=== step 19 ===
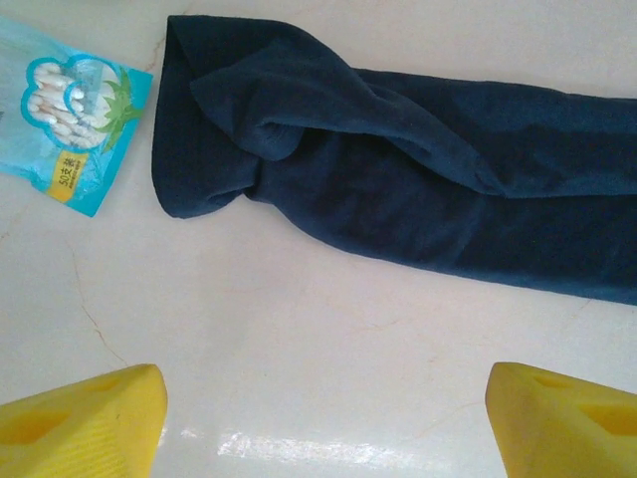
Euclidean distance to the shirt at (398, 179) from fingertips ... 193 mm
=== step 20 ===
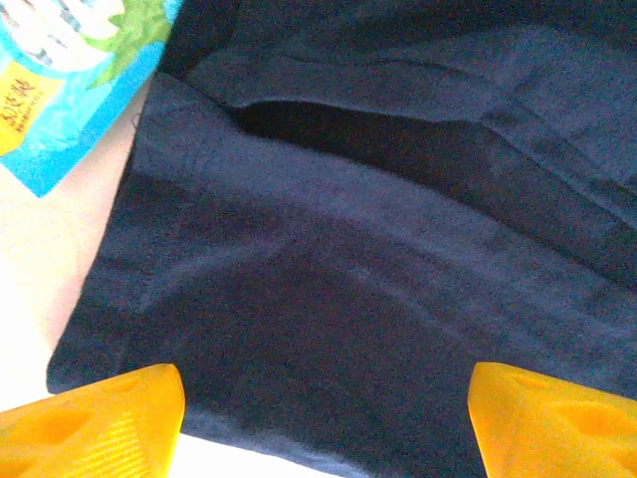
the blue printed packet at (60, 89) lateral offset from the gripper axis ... left 84 mm
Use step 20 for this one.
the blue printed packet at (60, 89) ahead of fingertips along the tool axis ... 62 mm
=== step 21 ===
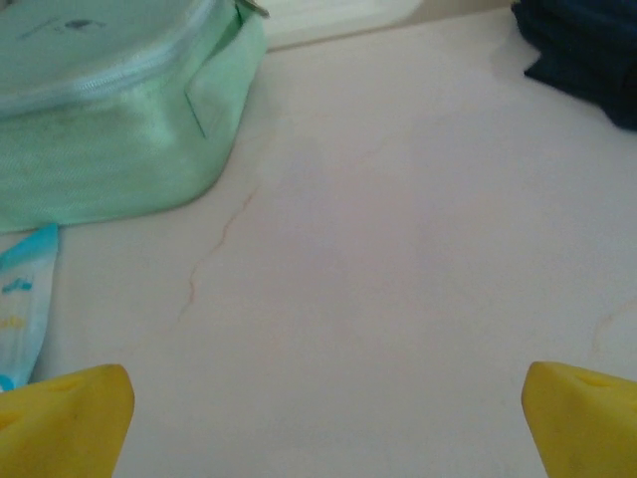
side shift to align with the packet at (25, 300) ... left 166 mm
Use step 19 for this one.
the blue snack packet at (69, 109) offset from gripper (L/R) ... left 148 mm
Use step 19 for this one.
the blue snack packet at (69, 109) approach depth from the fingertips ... 166 mm
